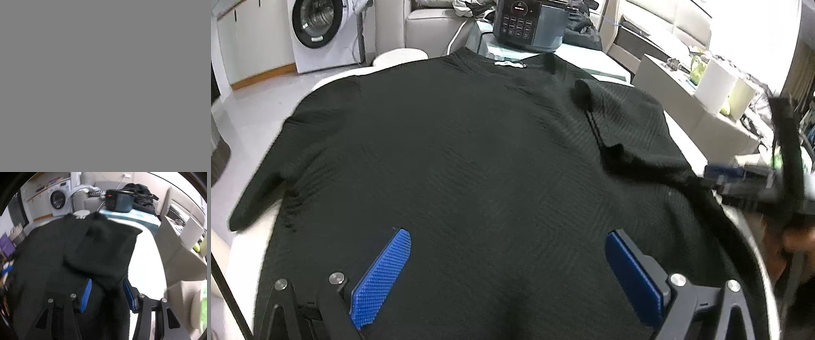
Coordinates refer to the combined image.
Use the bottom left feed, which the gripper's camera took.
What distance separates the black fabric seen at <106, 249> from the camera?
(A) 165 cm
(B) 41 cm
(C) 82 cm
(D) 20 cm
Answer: D
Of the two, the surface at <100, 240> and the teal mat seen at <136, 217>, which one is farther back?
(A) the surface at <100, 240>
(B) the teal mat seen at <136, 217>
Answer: B
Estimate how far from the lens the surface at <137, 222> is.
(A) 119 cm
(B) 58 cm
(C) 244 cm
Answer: B
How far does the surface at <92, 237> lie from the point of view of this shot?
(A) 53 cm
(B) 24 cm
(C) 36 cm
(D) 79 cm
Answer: B
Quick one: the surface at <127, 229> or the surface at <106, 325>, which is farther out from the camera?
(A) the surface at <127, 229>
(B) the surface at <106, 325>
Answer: A
